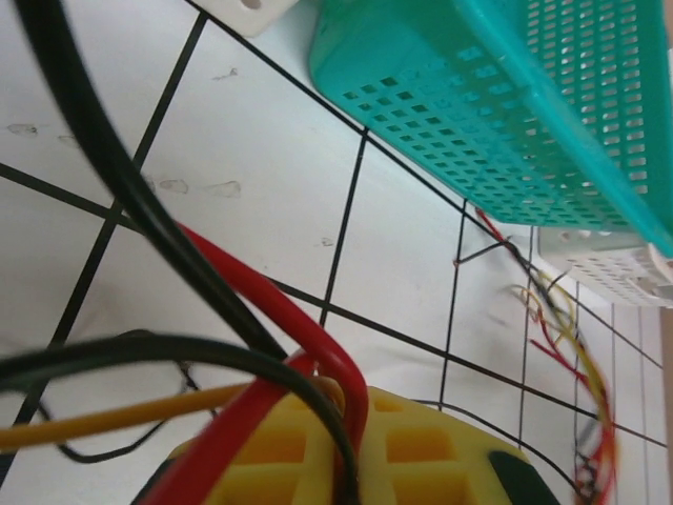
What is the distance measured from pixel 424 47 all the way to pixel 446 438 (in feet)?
0.444

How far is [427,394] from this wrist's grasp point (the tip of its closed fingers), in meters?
0.162

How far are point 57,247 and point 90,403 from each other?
0.051m

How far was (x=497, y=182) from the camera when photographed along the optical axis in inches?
9.43

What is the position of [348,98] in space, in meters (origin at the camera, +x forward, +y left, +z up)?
(0.205, -0.007, 0.077)

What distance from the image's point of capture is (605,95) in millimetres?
310

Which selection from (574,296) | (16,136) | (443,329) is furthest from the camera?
(574,296)

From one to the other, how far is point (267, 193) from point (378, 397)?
12.4 cm

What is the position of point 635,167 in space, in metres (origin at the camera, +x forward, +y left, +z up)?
(0.277, -0.202, 0.058)

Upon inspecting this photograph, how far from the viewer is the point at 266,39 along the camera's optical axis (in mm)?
197

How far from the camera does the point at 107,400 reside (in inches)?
5.34

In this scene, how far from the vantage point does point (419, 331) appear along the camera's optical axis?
24.2 centimetres

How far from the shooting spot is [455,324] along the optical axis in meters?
0.266

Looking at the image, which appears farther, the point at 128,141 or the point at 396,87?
the point at 396,87

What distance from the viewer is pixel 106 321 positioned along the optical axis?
138mm

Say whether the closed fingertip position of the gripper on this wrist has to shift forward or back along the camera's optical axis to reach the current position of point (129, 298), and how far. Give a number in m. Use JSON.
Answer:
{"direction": "forward", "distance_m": 0.050}

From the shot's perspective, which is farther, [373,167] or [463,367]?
[463,367]

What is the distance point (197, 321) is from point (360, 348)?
0.087 meters

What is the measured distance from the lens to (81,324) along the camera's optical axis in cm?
13.3

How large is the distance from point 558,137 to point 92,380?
18.1 centimetres

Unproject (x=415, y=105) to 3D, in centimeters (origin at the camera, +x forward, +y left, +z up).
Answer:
(19.0, -3.7, 6.8)

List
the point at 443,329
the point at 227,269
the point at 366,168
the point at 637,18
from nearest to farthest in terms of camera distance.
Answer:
the point at 227,269, the point at 366,168, the point at 443,329, the point at 637,18

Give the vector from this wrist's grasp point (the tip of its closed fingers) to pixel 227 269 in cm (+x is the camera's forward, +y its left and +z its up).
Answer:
(-3.6, 1.6, 3.2)

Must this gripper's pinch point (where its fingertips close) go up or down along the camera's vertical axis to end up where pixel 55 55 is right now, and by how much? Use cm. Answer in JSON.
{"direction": "up", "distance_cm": 5.3}

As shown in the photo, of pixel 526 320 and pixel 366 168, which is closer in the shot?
pixel 366 168

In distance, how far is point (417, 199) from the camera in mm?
258

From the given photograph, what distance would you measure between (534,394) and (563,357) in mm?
64
